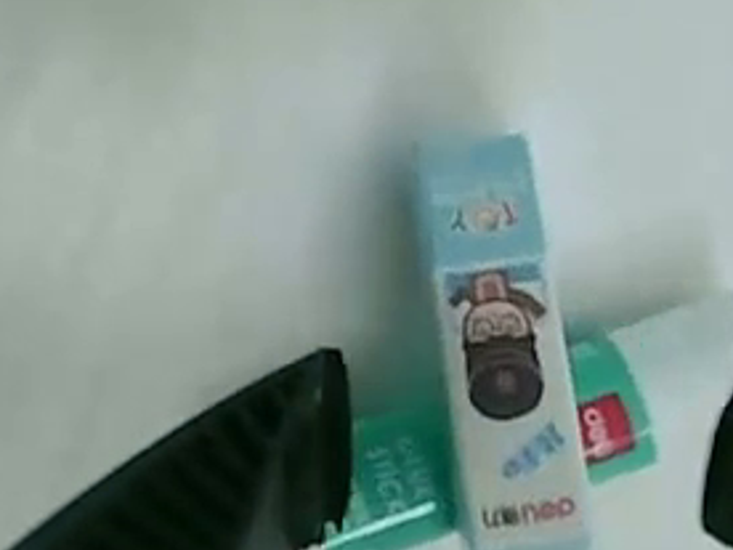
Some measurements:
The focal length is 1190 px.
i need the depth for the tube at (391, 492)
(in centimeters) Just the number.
17.4
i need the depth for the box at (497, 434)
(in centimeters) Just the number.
16.4
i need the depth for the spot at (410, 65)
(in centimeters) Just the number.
17.7
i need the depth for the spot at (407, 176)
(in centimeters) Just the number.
18.3
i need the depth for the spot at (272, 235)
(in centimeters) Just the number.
18.3
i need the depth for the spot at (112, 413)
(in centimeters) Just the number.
18.9
